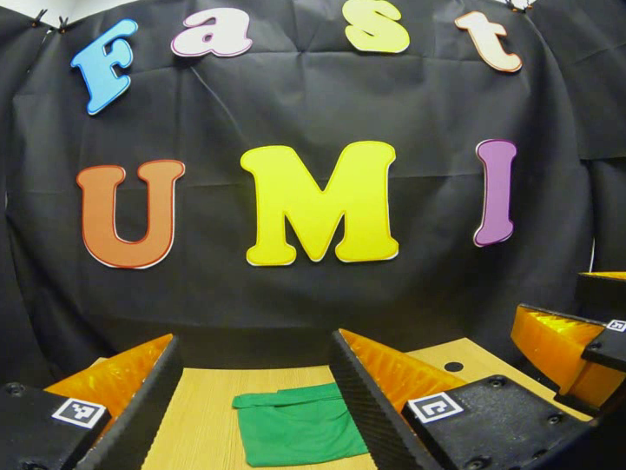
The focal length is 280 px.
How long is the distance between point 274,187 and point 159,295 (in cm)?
35.7

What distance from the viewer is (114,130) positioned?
1.476 feet

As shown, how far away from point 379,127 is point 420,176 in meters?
0.152

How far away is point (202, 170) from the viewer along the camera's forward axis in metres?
0.506

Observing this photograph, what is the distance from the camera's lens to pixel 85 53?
379 millimetres

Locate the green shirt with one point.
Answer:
[299, 435]

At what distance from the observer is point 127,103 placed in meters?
0.446

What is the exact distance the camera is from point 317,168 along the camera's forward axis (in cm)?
54.6

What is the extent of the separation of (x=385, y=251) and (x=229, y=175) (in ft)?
1.217

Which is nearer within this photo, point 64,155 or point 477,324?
point 64,155

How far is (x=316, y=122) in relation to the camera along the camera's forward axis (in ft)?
1.763

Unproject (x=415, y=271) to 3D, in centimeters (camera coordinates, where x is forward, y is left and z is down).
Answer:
(61.1, -24.0, 9.7)

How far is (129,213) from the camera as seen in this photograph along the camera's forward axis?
19.03 inches

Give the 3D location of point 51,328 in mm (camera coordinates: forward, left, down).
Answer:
(452, 665, 316)

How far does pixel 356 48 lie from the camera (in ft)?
1.742

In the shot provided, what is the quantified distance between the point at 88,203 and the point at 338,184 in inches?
21.40
